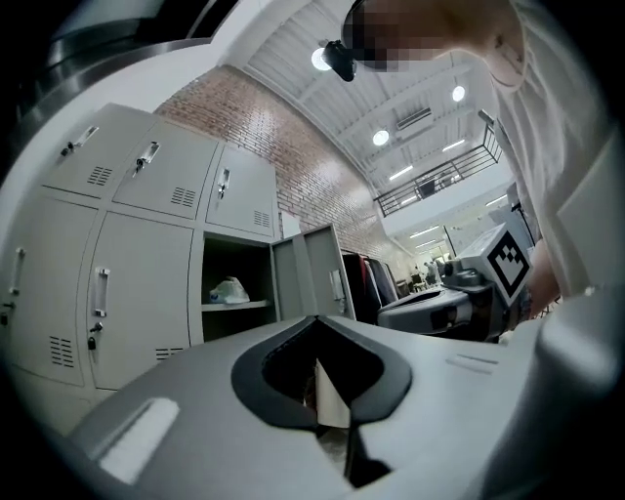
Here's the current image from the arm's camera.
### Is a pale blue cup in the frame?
No

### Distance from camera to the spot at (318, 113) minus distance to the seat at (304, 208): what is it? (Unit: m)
Not visible

### Is the gap between the camera and the bag smaller than 0.3 m?
No

### The spot at (353, 246) is how far from the camera? (Unit: m)
2.20

